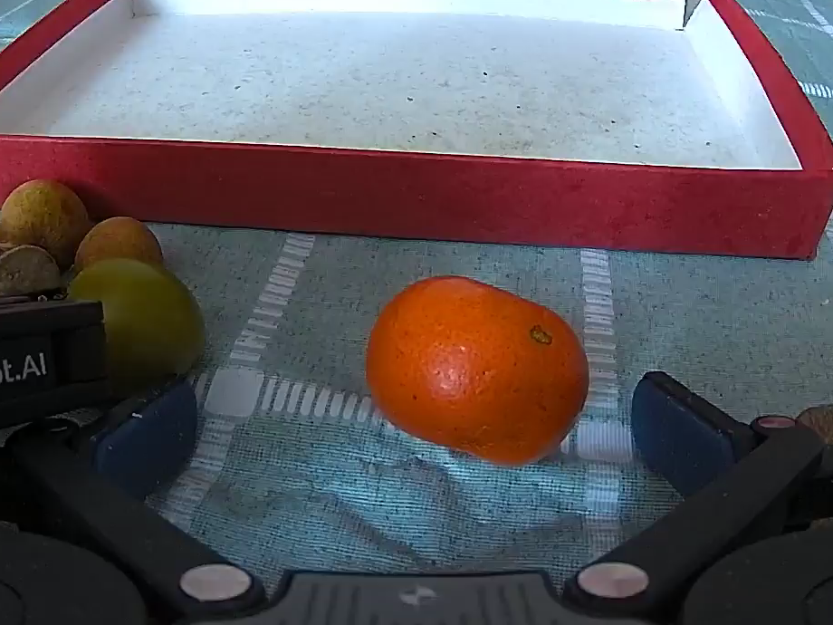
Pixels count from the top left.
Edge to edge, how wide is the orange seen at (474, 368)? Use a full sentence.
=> To fit around the orange seen at (474, 368), the fingers should spread 4 centimeters.
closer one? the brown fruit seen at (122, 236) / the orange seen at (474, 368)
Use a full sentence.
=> The nearer to the camera, of the brown fruit seen at (122, 236) and the orange seen at (474, 368), is the orange.
